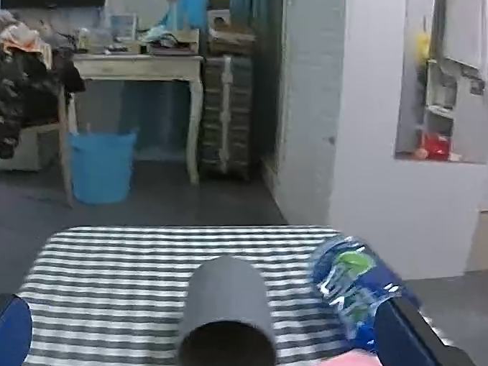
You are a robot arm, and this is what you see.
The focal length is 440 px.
Is the blue basket at x=100, y=159 small enough across to fit a 20cm opening?
No.

Could you estimate how far the blue basket at x=100, y=159 is from the camera?
201cm.

